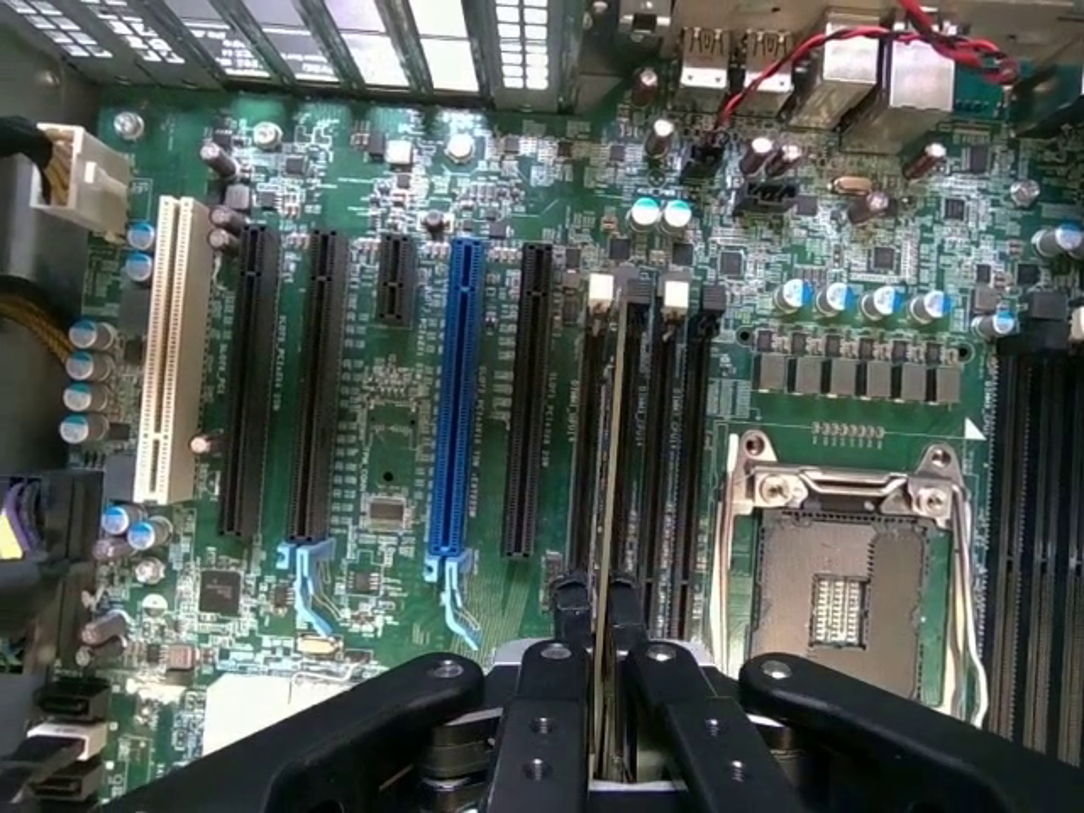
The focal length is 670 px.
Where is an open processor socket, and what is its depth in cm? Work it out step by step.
Pixel: (839, 583)
Edges: (713, 566), (973, 585)
Span in pixels = √((973 - 713)² + (585 - 566)²) = 261 px
Real span ≈ 7.7 cm
Distance from the camera = focal length · real span / span in pixels = 670 · 7.7 / 261 = 19.8 cm
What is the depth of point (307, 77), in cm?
19.4
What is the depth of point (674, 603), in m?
0.195
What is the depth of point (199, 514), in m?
0.199
